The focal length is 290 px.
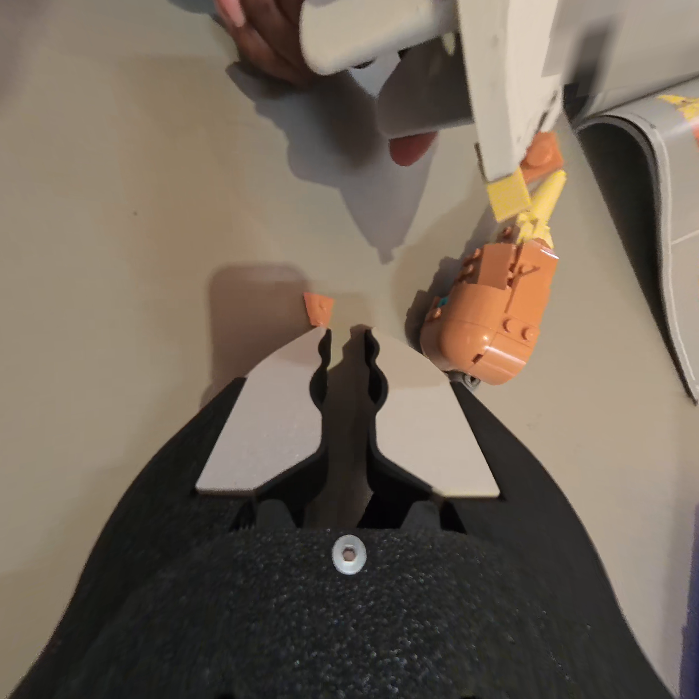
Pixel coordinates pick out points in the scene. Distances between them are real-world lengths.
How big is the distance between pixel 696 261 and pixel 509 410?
0.456 feet

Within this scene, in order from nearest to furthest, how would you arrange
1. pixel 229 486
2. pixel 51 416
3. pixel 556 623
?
pixel 556 623
pixel 229 486
pixel 51 416

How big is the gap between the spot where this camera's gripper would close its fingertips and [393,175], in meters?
0.090

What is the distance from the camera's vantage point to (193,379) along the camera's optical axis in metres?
0.138

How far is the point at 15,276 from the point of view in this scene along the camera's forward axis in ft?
0.428

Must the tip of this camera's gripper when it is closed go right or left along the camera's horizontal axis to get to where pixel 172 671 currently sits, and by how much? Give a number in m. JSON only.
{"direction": "left", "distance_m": 0.023}

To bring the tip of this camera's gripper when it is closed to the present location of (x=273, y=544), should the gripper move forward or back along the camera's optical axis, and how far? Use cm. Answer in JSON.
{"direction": "back", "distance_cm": 9.4}

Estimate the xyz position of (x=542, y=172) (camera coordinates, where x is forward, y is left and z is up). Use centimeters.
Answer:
(7.0, -4.6, 4.2)

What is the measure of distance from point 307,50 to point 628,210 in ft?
0.671

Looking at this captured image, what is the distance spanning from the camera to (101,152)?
0.139 m

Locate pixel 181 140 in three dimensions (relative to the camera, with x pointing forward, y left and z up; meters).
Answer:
(0.145, 0.083, 0.103)

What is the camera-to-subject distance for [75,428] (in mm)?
130

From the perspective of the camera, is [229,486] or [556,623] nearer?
[556,623]

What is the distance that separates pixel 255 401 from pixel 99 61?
0.617 ft

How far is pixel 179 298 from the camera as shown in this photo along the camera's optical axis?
0.458 ft

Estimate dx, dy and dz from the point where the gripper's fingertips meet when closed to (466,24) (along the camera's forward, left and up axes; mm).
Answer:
(-88, -23, 54)

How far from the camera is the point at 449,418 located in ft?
0.270

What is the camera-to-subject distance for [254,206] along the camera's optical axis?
148 mm

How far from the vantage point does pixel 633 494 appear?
6.52 inches

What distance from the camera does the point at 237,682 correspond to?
0.038 metres

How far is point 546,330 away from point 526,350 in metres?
0.071

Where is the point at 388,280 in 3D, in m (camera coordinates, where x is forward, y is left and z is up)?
(0.155, -0.020, 0.036)

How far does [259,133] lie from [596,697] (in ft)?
0.678

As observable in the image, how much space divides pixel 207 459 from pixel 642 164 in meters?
0.278

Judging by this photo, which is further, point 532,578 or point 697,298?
point 697,298

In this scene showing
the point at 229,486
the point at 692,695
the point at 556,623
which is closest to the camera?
the point at 556,623

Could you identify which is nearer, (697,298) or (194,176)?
(194,176)
